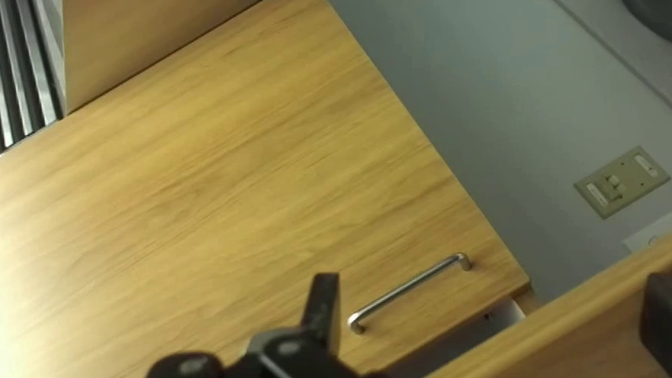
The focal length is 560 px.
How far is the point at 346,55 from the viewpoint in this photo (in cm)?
58.5

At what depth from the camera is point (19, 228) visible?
609 millimetres

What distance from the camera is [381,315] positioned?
17.36 inches

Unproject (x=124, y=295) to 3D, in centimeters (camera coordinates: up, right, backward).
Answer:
(-9.9, -19.4, -52.8)

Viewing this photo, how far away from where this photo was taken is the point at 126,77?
67.7cm

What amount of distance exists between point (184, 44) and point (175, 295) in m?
0.319

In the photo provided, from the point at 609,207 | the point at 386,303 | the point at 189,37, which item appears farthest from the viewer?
the point at 609,207

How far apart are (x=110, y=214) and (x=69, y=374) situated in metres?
0.159

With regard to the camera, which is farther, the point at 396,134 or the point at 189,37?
the point at 189,37

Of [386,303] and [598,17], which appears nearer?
[386,303]

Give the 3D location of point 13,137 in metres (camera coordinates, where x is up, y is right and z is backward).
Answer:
(0.060, -0.377, -0.693)

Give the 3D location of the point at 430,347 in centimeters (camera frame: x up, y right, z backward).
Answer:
(-12.2, 7.3, -42.0)

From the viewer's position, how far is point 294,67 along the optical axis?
0.601 meters

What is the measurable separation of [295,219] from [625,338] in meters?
0.379

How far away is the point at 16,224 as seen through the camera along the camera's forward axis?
61.4 centimetres

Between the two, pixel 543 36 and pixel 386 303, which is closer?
pixel 386 303

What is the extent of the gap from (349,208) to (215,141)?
0.174 meters

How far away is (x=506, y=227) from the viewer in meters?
0.862

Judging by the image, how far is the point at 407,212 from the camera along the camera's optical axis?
48.1 centimetres

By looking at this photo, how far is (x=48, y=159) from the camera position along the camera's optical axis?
25.57 inches

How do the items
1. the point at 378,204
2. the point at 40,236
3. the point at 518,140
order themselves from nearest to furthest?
1. the point at 378,204
2. the point at 40,236
3. the point at 518,140

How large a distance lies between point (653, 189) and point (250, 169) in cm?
61.6

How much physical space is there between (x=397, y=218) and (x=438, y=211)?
0.036m
